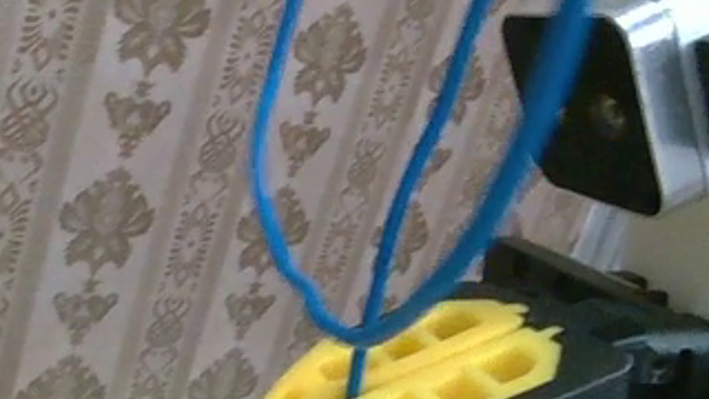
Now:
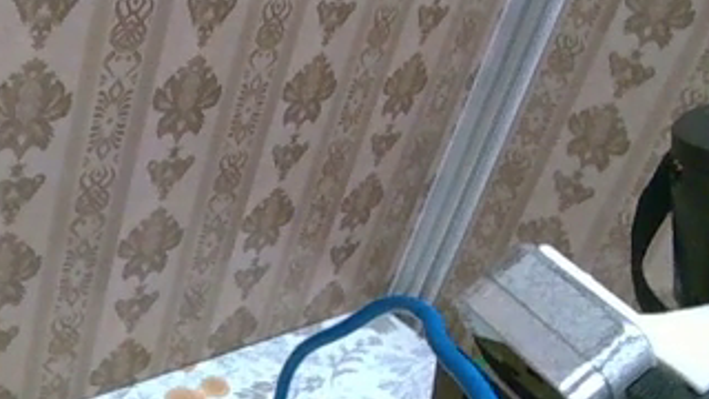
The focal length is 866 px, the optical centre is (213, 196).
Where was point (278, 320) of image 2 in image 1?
out of view
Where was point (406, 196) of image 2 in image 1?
hidden
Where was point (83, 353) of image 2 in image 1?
out of view
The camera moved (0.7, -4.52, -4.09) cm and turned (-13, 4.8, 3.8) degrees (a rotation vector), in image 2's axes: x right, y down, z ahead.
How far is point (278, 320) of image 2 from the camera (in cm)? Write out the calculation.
Same point in image 1: out of view, so can't triangulate
Depth by eye ~ 92.9 cm
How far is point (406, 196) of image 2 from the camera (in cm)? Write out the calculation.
Same point in image 1: hidden, so can't triangulate
Depth by eye ~ 97.5 cm
